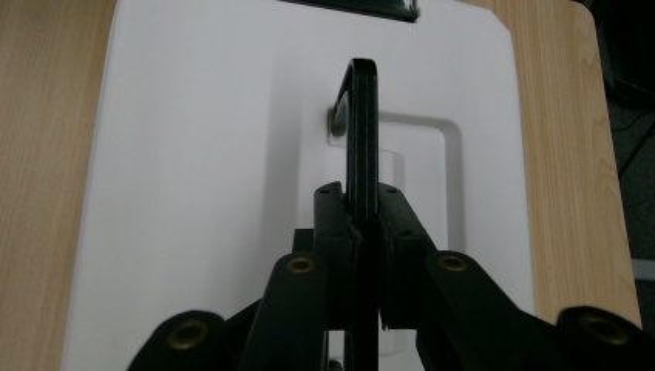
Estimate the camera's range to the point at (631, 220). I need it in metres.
1.136
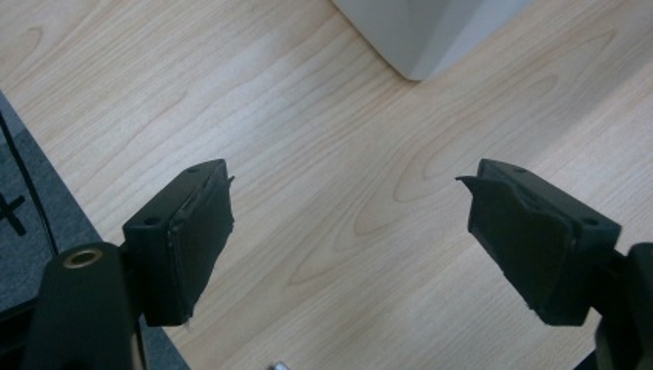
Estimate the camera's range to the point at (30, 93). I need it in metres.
0.207
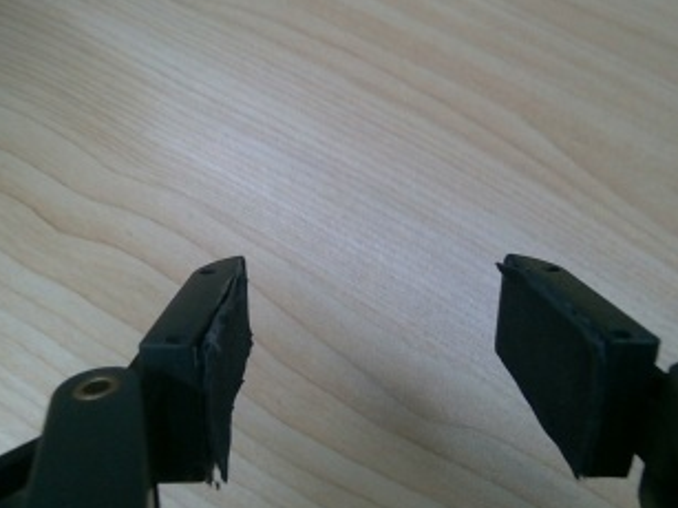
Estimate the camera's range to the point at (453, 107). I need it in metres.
0.179
